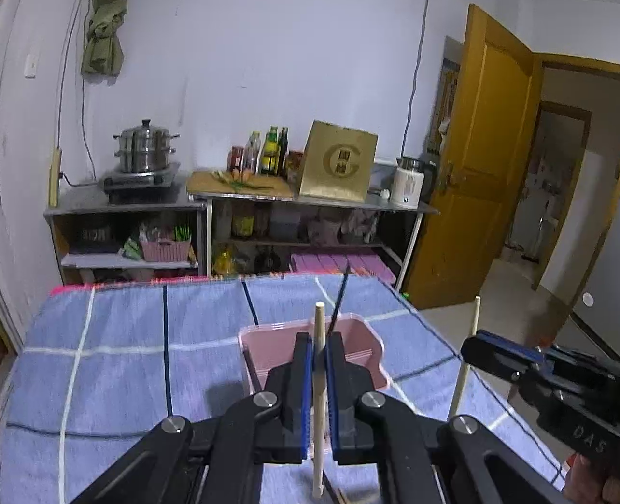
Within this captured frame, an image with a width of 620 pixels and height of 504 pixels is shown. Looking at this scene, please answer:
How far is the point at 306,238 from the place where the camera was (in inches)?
65.36

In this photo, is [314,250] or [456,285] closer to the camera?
[314,250]

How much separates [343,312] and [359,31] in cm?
156.9

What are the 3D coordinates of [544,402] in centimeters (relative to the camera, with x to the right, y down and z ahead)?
(10.9, 6.9, 9.2)

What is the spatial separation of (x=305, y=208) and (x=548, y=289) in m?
2.713

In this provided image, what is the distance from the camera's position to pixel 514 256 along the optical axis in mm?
3126

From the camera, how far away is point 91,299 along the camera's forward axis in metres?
0.456

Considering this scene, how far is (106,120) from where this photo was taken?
3.856 ft

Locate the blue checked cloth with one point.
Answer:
[131, 361]

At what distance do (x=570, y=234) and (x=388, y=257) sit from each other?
7.026 ft

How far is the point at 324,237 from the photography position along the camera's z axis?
166.2 cm

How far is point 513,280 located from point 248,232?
2688 mm

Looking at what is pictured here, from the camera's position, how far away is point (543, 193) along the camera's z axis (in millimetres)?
3024

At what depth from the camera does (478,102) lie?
1.282 meters

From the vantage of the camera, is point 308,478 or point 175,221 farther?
point 175,221

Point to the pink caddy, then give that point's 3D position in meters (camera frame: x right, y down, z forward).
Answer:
(363, 352), at (0.061, 0.114, 0.323)

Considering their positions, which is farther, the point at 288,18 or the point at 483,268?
the point at 483,268

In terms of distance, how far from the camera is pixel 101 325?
0.414m

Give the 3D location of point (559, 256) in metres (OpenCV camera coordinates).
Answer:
(2.526, 0.016, 2.219)
